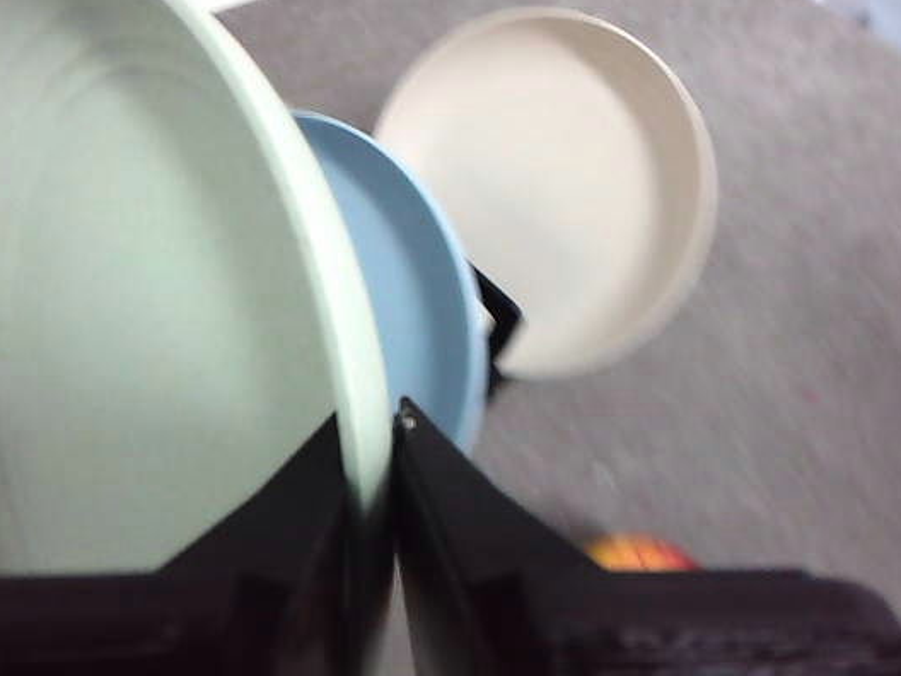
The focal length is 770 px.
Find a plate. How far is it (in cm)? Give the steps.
Location: (557, 139)
Edges: (481, 19), (651, 334)
Size in pixels = sqrt((651 - 481)**2 + (334 - 19)**2) = 358 px
True size ~ 19.5 cm
Distance from the camera = focal length * true size / size in pixels = 770 * 19.5 / 358 = 41.9 cm
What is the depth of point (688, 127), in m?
0.395
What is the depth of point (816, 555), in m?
0.432
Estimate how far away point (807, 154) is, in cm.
66.7
